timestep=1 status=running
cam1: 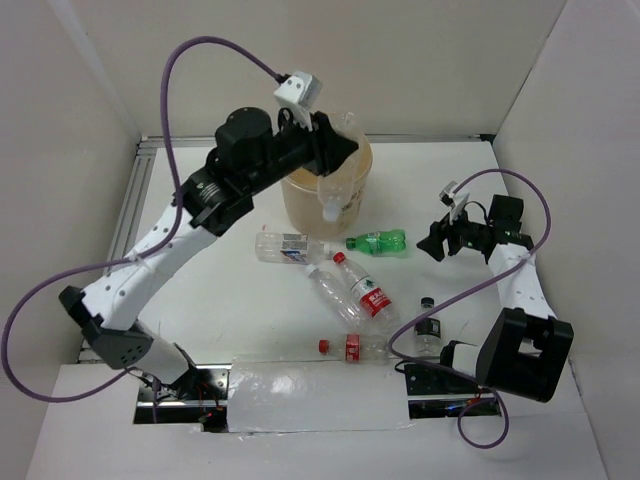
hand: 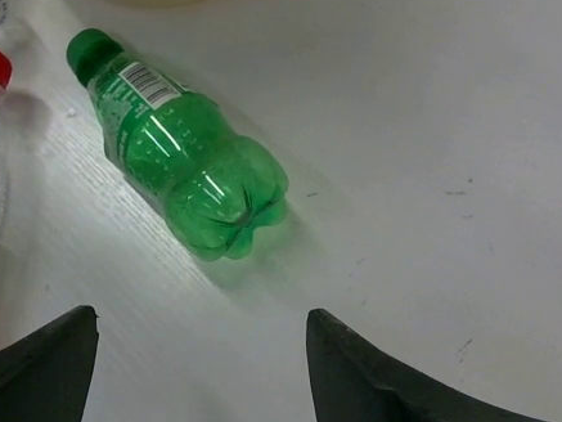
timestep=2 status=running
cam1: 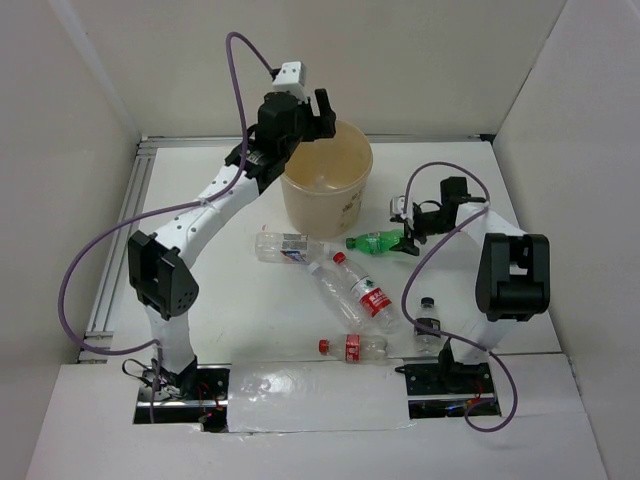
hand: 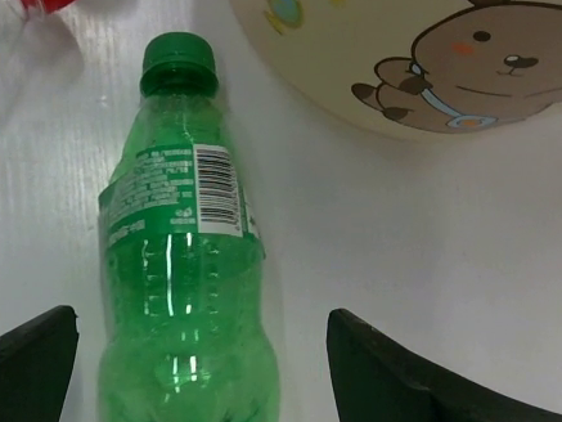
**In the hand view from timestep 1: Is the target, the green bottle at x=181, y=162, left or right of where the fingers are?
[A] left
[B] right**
[A]

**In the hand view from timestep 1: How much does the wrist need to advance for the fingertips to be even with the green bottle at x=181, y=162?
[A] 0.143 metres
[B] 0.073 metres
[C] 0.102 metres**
[C]

